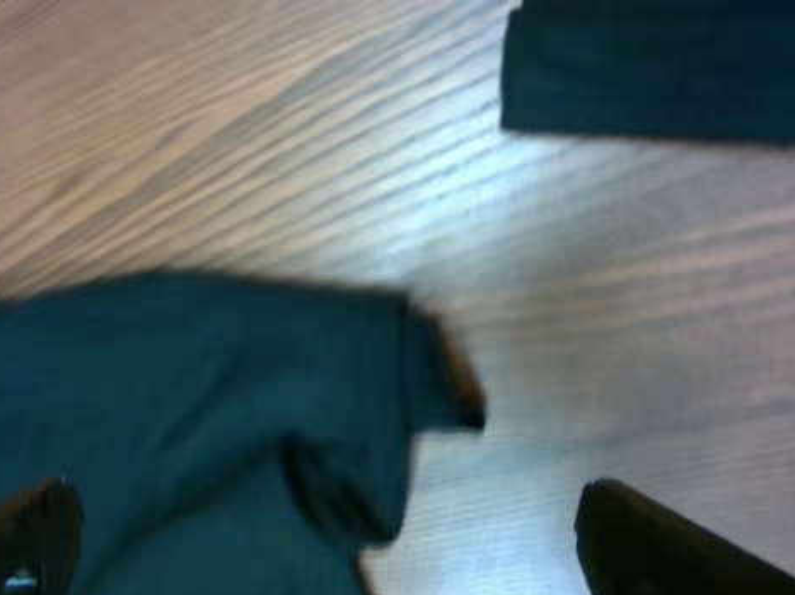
- Which way to the black cloth at (739, 70) from the tool tip, left or right?
- Right
- Distance of the black cloth at (739, 70) from the lens?
- 7.7 inches
- To point my fingers straight at the black cloth at (739, 70), up or down in my image?
- Up
